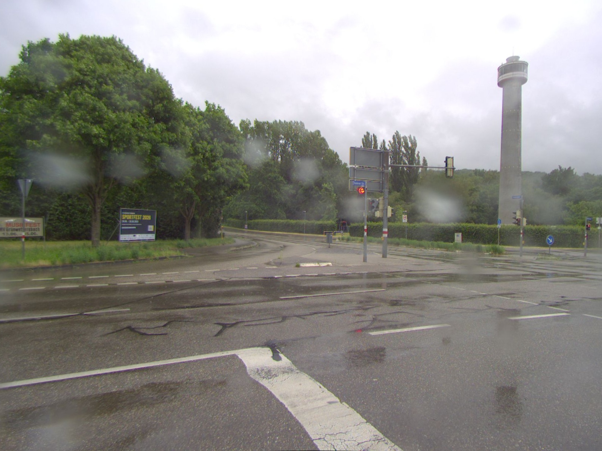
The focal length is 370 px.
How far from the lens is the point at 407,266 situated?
1536cm

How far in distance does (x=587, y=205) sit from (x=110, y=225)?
265ft

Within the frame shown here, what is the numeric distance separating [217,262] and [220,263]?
430 millimetres

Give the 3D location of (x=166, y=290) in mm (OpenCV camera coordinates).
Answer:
(-10196, 4770, 28529)

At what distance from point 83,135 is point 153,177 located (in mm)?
10180

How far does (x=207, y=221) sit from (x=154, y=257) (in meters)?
27.0

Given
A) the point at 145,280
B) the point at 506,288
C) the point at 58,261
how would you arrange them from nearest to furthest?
1. the point at 506,288
2. the point at 145,280
3. the point at 58,261

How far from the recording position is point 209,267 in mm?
13195

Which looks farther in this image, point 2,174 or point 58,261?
point 2,174

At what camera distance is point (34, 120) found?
61.1 feet

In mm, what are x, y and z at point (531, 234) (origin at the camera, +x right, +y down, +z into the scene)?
(29419, 1069, 45909)

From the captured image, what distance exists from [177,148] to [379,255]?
13461 mm

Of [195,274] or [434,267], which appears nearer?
[195,274]

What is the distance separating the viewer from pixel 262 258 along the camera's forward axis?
1689cm

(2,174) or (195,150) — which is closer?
(2,174)

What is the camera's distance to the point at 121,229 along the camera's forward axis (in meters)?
25.7

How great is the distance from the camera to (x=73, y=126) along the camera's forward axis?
705 inches

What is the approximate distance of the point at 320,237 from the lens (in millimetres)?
72350

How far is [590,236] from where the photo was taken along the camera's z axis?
4638cm

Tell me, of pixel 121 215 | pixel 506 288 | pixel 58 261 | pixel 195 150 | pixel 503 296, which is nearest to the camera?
pixel 503 296

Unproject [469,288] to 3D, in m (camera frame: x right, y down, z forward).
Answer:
(4.30, 1.55, 9.26)

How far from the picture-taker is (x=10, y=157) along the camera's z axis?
62.3 ft

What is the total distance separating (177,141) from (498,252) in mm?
25440
